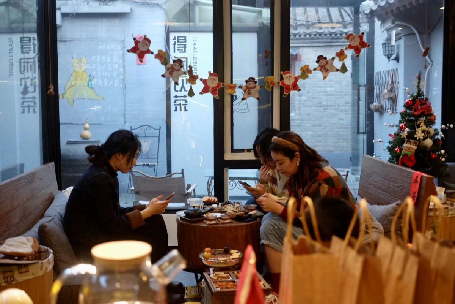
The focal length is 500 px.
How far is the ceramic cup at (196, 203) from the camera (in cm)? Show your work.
Opposite edges: (187, 202), (202, 202)
True span ≈ 13.3 cm
Apparent span = 202 - 187 = 15 px
Distance = focal length * true span / apparent span = 500 * 13.3 / 15 = 443.3 cm
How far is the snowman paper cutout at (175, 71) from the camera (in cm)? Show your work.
Opposite edges: (179, 58), (164, 77)
True span ≈ 24.8 cm
Apparent span = sqrt((179 - 164)^2 + (77 - 58)^2) = 24 px
Distance = focal length * true span / apparent span = 500 * 24.8 / 24 = 516.7 cm
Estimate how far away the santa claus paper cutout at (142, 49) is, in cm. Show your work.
Opposite edges: (136, 35), (153, 54)
True span ≈ 25.3 cm
Apparent span = sqrt((153 - 136)^2 + (54 - 35)^2) = 25 px
Distance = focal length * true span / apparent span = 500 * 25.3 / 25 = 506.0 cm
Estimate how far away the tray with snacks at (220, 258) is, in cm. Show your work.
Opposite edges: (198, 256), (242, 254)
True span ≈ 29.0 cm
Apparent span = sqrt((242 - 198)^2 + (256 - 254)^2) = 44 px
Distance = focal length * true span / apparent span = 500 * 29.0 / 44 = 329.5 cm
